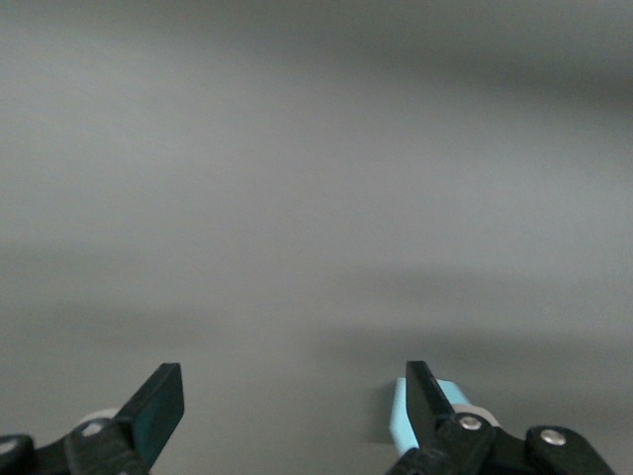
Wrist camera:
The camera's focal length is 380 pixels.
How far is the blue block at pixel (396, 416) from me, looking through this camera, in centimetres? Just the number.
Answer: 41.9
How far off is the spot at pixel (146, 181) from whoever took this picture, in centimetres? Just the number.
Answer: 37.3
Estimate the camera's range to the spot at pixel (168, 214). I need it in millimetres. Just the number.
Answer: 378
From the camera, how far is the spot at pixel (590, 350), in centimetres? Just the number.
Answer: 42.4
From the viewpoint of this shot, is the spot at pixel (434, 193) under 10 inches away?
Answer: No.
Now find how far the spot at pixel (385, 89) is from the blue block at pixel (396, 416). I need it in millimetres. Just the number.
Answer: 344
